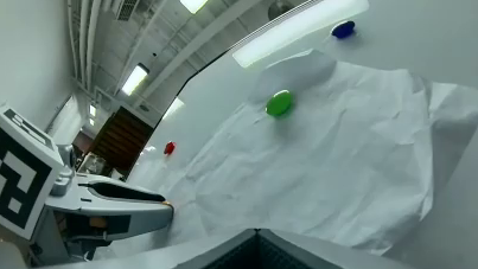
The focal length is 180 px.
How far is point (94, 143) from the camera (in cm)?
306.3
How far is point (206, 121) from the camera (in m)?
0.28
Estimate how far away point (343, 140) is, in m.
0.11
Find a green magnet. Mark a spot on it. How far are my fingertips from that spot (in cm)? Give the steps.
Where the fingertips would meet: pixel (249, 219), depth ≈ 10.7 cm
Green magnet: pixel (280, 103), depth ≈ 16.5 cm
Ahead = object depth - fingertip depth = 16.5 - 10.7 = 5.8 cm
Right of the fingertips ≈ 2.5 cm
Down from the fingertips ≈ -8.3 cm
Total distance = √(ahead² + right² + down²) = √(5.8² + 2.5² + (-8.3)²) = 10.4 cm
